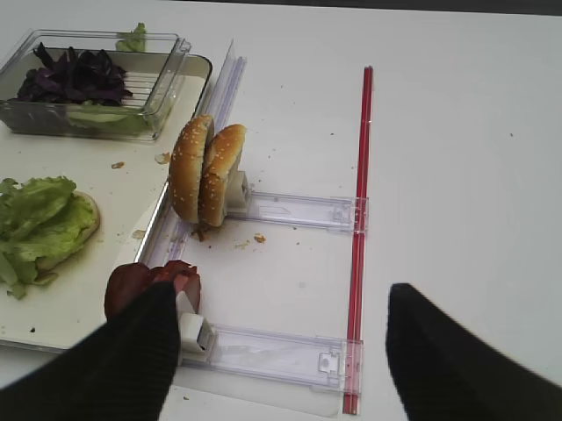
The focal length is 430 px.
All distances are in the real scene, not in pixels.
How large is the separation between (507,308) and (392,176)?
0.155 metres

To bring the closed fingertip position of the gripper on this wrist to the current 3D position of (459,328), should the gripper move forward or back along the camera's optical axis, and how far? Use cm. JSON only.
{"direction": "back", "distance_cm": 2.8}

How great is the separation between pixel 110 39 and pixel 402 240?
44.6cm

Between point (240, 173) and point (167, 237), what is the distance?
3.63 inches

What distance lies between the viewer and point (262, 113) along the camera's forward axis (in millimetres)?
496

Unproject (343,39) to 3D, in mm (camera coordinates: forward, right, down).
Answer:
(576, 81, -211)

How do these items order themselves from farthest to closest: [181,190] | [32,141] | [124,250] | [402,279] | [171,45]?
[171,45], [32,141], [124,250], [402,279], [181,190]

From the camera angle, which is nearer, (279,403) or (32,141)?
(279,403)

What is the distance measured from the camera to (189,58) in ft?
1.716

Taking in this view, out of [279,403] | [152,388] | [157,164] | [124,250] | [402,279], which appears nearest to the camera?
[152,388]

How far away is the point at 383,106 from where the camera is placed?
19.47 inches

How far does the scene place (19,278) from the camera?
0.362 m

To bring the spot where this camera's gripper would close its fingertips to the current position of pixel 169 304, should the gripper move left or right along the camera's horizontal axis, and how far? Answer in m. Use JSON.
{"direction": "left", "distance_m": 0.029}

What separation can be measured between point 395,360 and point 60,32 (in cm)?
59.2

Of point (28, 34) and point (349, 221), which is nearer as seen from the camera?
point (349, 221)

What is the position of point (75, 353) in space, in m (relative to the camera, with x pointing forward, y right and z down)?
(0.081, -0.039, 0.029)

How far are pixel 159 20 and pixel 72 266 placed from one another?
396mm

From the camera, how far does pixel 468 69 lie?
1.732ft

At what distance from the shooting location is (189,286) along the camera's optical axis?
0.313 metres

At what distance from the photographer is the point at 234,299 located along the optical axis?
0.359 metres

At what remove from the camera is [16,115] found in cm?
47.3

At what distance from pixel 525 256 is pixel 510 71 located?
10.28 inches

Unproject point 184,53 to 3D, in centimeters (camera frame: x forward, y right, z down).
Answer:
(50.7, -11.6, -16.9)

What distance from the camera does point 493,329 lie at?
13.23 inches

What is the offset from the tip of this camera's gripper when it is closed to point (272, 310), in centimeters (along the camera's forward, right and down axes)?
(23.2, -0.9, 6.0)

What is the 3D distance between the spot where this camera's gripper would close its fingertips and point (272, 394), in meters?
0.223

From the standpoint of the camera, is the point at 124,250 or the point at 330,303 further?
the point at 124,250
